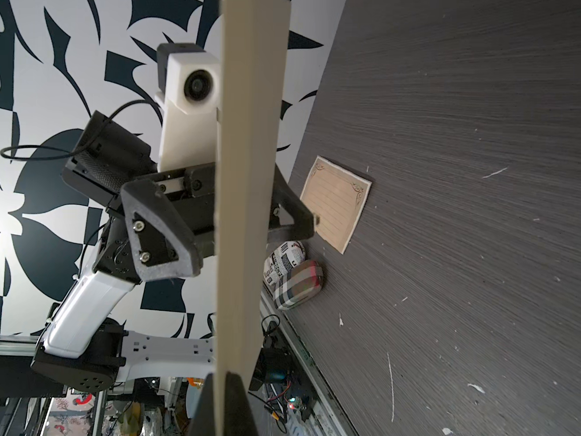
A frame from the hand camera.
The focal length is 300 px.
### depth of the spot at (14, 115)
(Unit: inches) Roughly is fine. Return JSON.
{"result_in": 20}

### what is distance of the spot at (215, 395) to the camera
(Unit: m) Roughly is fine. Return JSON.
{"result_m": 0.08}

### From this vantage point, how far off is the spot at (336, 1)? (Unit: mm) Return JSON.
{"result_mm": 728}

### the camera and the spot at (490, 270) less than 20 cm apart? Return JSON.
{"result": false}

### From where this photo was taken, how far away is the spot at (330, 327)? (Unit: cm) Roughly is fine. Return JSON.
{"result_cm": 55}

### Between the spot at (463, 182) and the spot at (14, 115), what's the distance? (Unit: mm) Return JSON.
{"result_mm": 786}

